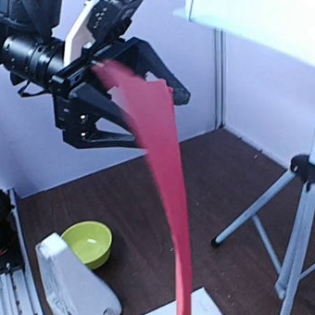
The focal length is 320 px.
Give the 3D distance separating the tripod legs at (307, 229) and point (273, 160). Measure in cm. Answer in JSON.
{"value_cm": 55.0}

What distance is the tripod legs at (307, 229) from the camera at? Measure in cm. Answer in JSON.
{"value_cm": 34.5}

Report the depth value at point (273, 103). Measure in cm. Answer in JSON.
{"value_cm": 84.3}

